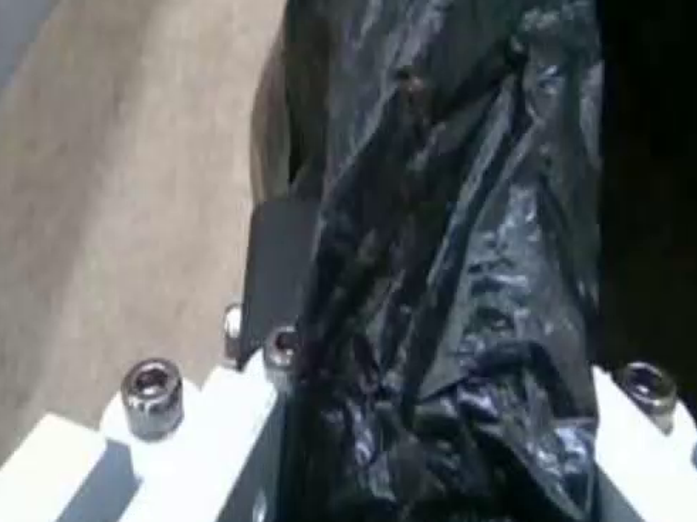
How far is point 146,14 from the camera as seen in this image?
0.56 m

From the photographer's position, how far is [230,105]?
1.740 feet

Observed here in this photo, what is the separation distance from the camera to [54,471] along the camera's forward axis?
0.08 meters

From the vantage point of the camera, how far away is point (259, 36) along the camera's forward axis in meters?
0.55

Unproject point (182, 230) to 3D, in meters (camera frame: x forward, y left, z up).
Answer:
(0.499, 0.121, 0.017)

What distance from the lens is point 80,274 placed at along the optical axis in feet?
1.61

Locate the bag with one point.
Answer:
(457, 155)

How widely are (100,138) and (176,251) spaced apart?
104 millimetres

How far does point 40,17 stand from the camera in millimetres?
557

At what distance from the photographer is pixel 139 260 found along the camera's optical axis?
0.49 m

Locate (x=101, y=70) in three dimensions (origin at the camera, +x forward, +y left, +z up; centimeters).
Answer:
(54.9, 20.4, 11.8)

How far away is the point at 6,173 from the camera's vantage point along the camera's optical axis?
20.58 inches

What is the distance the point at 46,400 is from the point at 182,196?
142 millimetres
